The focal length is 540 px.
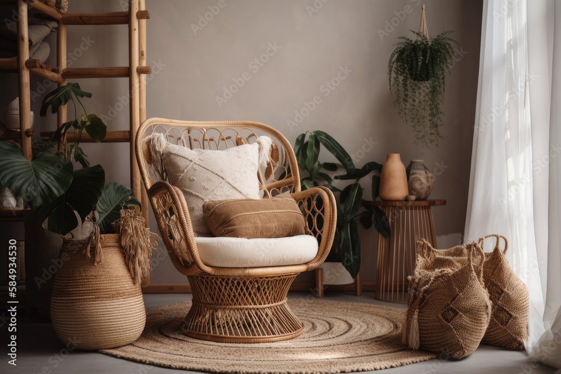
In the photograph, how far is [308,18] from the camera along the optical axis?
3498 mm

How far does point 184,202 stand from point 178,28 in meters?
1.75

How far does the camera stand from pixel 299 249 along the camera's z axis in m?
2.16

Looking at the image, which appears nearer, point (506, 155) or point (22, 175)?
point (22, 175)

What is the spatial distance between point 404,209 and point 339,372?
172 cm

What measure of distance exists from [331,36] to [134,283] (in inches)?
84.1

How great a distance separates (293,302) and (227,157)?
0.95m

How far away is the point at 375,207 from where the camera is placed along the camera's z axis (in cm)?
324

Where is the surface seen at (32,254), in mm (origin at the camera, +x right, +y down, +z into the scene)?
(-1173, 319, 2574)

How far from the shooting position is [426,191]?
10.4 feet

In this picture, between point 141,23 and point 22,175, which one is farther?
point 141,23

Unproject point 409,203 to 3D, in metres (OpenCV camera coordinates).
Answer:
(0.73, 0.09, 3.09)

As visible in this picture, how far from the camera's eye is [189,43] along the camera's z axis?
3.46 meters

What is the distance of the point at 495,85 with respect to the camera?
8.69 ft

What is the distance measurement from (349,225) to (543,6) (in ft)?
5.21

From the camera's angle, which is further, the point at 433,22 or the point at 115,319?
the point at 433,22

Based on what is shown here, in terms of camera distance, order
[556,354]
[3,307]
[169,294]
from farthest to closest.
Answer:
[169,294], [3,307], [556,354]

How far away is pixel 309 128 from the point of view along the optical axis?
11.5 ft

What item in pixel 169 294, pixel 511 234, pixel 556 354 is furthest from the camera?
pixel 169 294

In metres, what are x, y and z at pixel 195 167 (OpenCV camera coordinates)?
(-0.39, -0.09, 2.52)

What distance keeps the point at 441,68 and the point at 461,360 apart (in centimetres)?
192

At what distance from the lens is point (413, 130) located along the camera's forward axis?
3.50m

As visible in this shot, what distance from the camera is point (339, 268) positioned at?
3.27 meters
